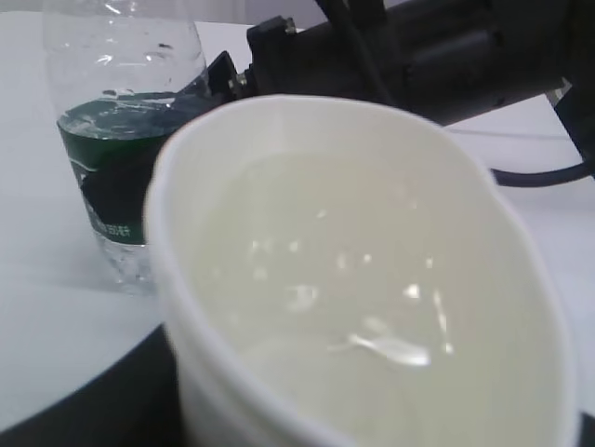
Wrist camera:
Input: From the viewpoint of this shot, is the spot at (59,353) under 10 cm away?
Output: no
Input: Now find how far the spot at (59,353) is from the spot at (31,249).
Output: 8 cm
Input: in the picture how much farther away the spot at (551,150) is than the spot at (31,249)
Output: 9 cm.
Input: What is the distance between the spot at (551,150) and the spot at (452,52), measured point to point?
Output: Around 22 cm, point to point.
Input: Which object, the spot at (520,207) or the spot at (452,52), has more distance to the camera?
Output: The spot at (520,207), I'd say.
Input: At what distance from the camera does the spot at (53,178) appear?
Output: Somewhere near 31 cm.
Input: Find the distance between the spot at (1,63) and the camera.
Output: 43 cm, roughly.
